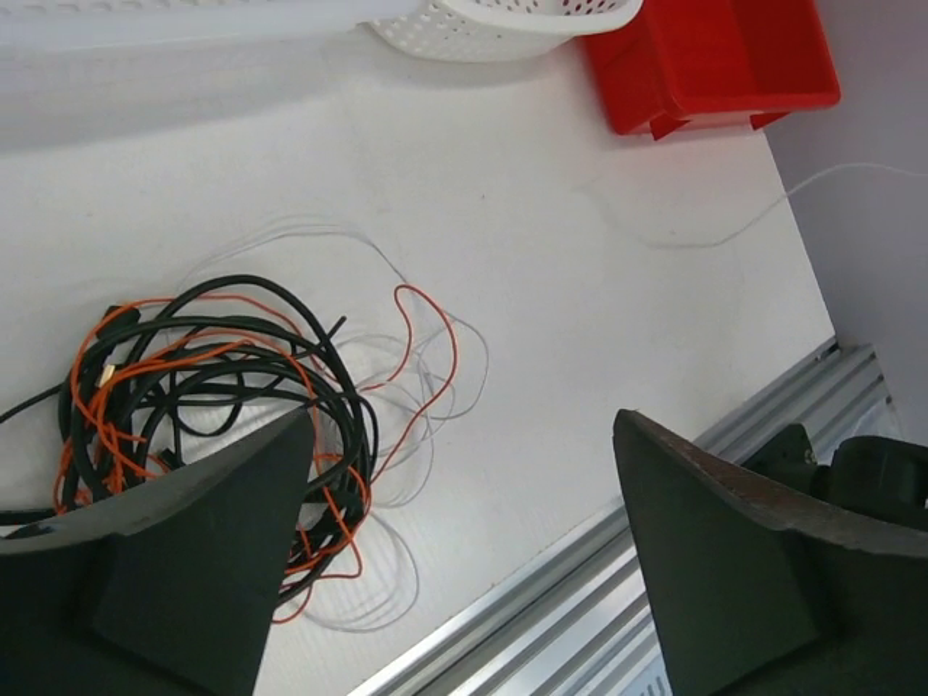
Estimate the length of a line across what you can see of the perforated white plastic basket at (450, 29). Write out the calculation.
True size: about 16.5 cm
Edges: (376, 31), (608, 31)
Apparent size = 608 - 376 = 232 px
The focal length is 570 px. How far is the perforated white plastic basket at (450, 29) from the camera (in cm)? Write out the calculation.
Depth = focal length * true size / apparent size = 570 * 16.5 / 232 = 40.5 cm
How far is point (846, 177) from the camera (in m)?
0.664
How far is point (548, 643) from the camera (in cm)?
40.8
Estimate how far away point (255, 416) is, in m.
0.328
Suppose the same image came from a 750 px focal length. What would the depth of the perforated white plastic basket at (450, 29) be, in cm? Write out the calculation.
Depth = focal length * true size / apparent size = 750 * 16.5 / 232 = 53.3 cm
